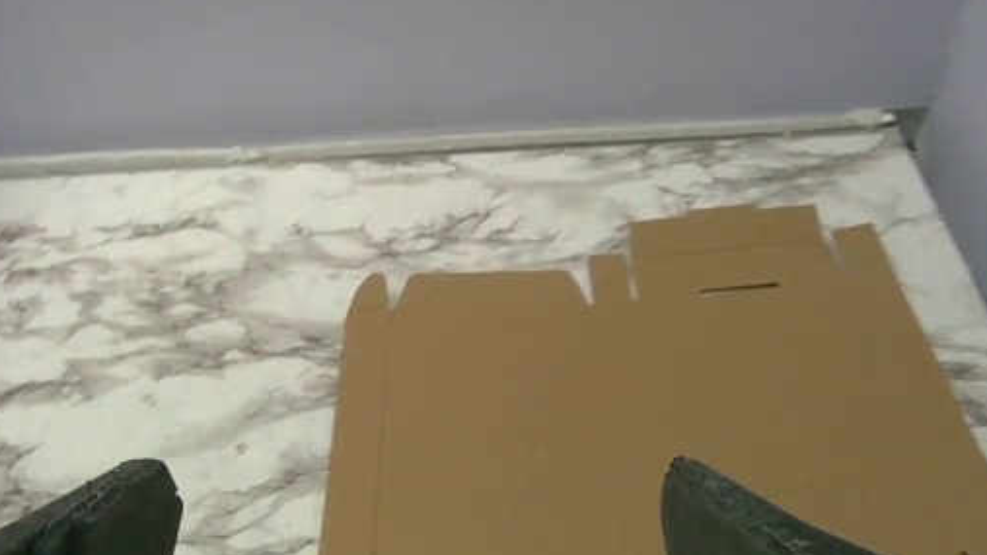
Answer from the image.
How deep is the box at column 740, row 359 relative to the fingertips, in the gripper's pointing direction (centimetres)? 25.0 cm
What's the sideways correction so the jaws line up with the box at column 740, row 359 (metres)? 0.184 m to the right
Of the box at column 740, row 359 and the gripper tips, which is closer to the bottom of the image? the gripper tips
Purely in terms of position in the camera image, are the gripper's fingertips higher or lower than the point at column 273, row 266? lower
